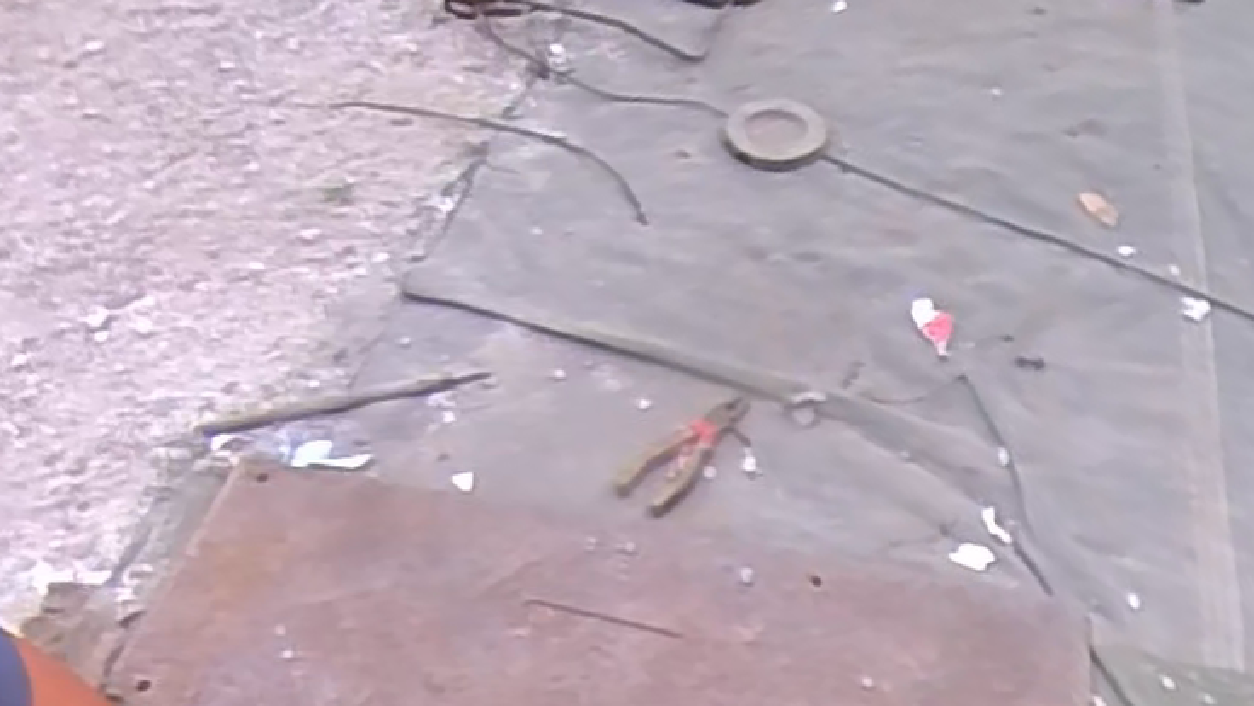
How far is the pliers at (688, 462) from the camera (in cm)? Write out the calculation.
Edge pixels: (629, 494), (737, 396)
Actual span parallel to the image plane ≈ 13.6 cm
Apparent span = √((737 − 629)² + (494 − 396)²) = 146 px
Focal length ≈ 1230 px
Distance = focal length × actual span ÷ apparent span = 1230 × 13.6 ÷ 146 = 114.6 cm
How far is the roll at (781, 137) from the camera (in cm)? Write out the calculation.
Edge pixels: (721, 133), (829, 133)
Actual span parallel to the image plane ≈ 13.3 cm
Apparent span = 829 − 721 = 108 px
Distance = focal length × actual span ÷ apparent span = 1230 × 13.3 ÷ 108 = 151.5 cm
